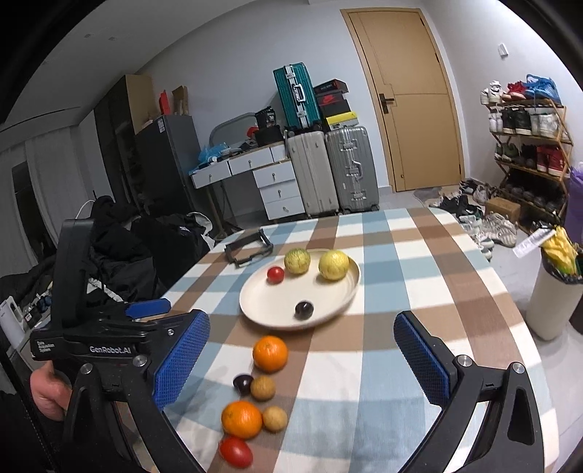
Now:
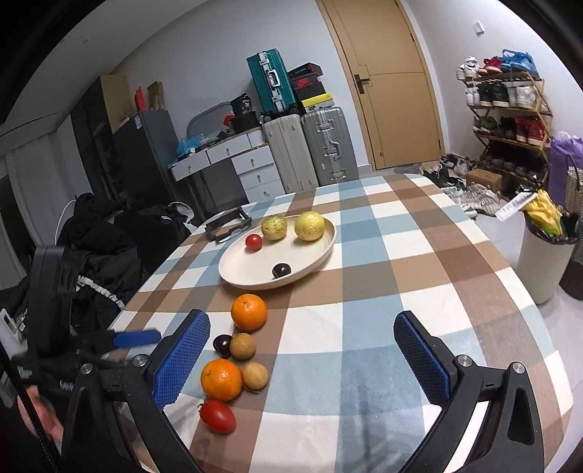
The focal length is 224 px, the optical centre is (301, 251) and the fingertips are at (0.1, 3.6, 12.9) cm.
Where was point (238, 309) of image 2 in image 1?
[260, 352]
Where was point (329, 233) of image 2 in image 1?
[352, 274]
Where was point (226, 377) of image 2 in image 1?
[247, 419]
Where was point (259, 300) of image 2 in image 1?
[281, 344]
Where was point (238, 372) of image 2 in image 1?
[258, 415]
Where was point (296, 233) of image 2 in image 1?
[319, 270]
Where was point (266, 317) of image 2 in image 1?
[286, 359]
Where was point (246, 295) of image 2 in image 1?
[269, 337]
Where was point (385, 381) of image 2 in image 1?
[395, 432]
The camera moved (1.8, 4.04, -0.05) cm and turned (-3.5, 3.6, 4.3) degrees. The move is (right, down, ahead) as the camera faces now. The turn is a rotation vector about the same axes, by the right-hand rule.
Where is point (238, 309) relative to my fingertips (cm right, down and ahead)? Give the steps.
Same point in image 1: (260, 352)
Lens distortion: too large to triangulate
Depth by eye ≈ 24.3 cm
Right of the camera ≈ -7.3 cm
Down from the camera ≈ 6.6 cm
Offset = (right, down, depth) − fingertips = (-7.3, 6.6, 24.3) − (0.1, 3.6, 12.9) = (-7.4, 3.0, 11.4) cm
Between the fingers? no
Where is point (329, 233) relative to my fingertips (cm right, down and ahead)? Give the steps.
Same point in image 1: (352, 274)
Lens distortion: small
Without the rotation = (352, 274) rotated by (3.5, -3.6, -4.3) degrees = (338, 257)
Shift in y = 257 − 233 = 24 px
Pixels from centre = 257 − 251 = 6 px
Depth = (focal length × move down − pixels from centre × move ahead) ÷ shift = (224 × 4.04 − 6 × (-0.05)) ÷ 24 = (904.96 − (-0.3)) ÷ 24 = 905.26 ÷ 24 = 37.7 cm
Right of the camera = (x − centre x) × depth ÷ focal length = (329 − 301) × 37.7 ÷ 224 = 4.7 cm
Down from the camera = (y − centre y) × depth ÷ focal length = (233 − 251) × 37.7 ÷ 224 = -3.0 cm
Offset = (right, down, depth) − fingertips = (4.7, -3.0, 37.7) − (0.1, 3.6, 12.9) = (4.6, -6.6, 24.8) cm
Between the fingers? no
